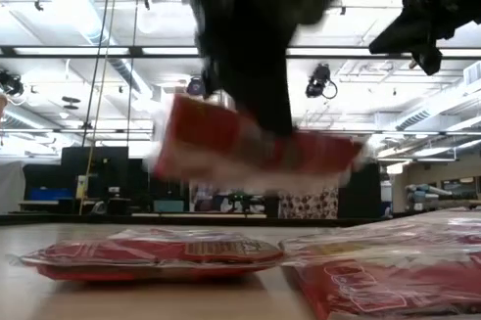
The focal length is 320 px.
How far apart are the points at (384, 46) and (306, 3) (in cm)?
28.1
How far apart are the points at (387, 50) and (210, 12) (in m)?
0.36
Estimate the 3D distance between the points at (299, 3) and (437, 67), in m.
0.36
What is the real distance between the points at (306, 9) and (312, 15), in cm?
1.1
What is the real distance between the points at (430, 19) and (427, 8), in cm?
1.8
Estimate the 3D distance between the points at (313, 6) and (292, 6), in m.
0.02
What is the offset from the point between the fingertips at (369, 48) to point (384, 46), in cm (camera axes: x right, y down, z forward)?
1.9, -0.1, -0.6
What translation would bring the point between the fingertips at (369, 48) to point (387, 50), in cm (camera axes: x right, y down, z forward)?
2.2, 0.6, -0.7
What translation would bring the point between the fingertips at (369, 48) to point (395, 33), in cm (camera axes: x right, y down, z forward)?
2.3, -0.9, -2.8
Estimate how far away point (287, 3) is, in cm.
24.9
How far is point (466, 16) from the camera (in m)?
0.42
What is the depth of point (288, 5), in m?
0.25
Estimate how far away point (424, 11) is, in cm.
41.2
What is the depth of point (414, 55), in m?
0.53
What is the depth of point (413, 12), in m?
0.44
